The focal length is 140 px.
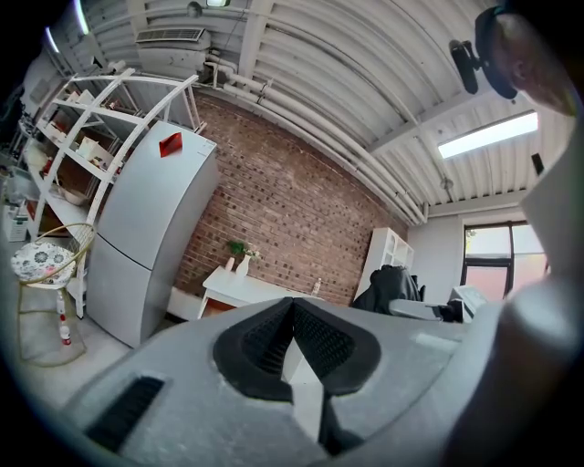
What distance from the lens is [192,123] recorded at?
1.073 m

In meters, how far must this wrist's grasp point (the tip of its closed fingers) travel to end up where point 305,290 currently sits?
1.600

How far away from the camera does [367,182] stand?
6.620ft

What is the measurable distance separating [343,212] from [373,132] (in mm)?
1226

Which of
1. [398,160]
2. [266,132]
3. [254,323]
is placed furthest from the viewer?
[398,160]

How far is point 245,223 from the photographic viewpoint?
4.512 ft

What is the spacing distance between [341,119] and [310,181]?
1.016 m

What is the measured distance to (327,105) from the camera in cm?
141.8

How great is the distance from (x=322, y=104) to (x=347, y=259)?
2.132 metres

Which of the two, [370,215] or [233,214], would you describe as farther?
[370,215]

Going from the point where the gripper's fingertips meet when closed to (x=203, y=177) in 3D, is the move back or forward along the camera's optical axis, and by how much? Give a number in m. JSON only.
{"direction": "forward", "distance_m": 0.723}

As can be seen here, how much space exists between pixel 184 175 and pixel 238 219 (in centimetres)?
72.9

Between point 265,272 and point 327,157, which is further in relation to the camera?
point 327,157

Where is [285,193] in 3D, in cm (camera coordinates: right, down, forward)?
(-6.0, -40.4, 155.3)

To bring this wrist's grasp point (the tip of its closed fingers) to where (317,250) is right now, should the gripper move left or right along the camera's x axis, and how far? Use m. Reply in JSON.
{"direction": "right", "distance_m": 0.317}

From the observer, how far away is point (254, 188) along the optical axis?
1.432 meters

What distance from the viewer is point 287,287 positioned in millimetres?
1478

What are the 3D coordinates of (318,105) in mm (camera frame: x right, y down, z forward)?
(379, -1643, 1448)

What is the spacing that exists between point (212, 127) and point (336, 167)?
173.7 centimetres

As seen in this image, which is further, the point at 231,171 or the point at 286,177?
the point at 286,177

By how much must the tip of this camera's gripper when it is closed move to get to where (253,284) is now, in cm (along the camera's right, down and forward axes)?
(-33.1, 42.9, 102.2)

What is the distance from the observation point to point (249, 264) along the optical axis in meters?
1.353

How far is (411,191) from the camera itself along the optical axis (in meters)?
2.115

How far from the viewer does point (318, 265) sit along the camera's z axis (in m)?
1.634

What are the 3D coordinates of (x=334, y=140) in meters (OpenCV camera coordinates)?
(0.554, -1.109, 1.522)

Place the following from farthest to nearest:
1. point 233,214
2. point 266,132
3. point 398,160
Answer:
point 398,160, point 266,132, point 233,214

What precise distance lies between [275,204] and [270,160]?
0.552m
